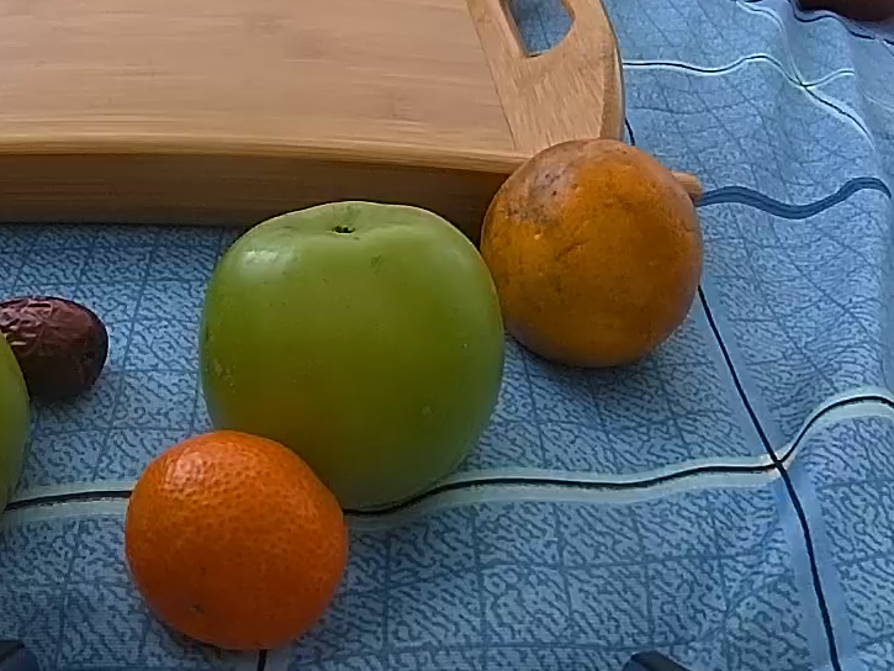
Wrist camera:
Operator: the orange @ (x=234, y=540), width
Robot: About 3.5 cm across.
Operator: Please report the distance between the lens and the wrinkled date @ (x=57, y=341).
Robot: 18.6 cm or so.
Operator: So how far is the wrinkled date @ (x=57, y=341) from the green apple @ (x=352, y=334)?
Robot: I'd say 7.0 cm.
